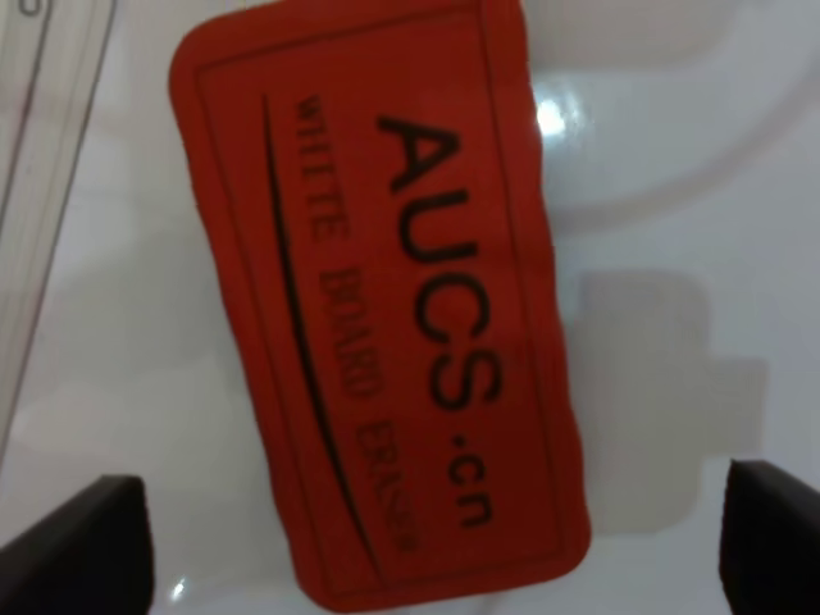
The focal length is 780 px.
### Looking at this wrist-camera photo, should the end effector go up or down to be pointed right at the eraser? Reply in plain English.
I'd say up.

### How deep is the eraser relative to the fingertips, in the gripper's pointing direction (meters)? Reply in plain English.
Around 0.019 m to go.

